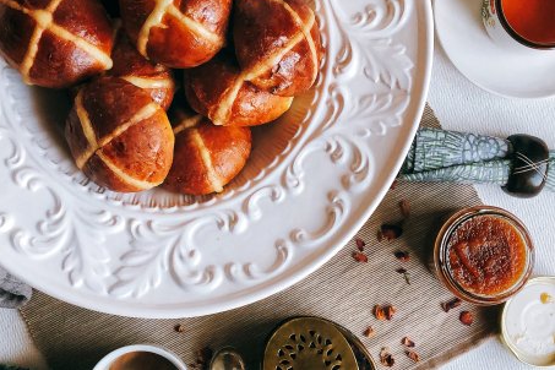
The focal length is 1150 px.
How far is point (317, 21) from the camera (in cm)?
75.8
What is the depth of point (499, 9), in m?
0.819
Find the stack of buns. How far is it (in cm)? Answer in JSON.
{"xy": [163, 42], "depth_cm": 71.7}
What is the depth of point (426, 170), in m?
0.853
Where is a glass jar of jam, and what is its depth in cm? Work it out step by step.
Position in the image: (483, 255)
Edge pixels: (437, 233), (529, 275)
Apparent span = √((529 − 437)² + (275 − 233)²) = 101 px
Real span ≈ 7.5 cm
Depth = focal length × real span / apparent span = 1150 × 7.5 / 101 = 85.4 cm
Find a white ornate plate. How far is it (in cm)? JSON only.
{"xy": [22, 123], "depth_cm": 74.5}
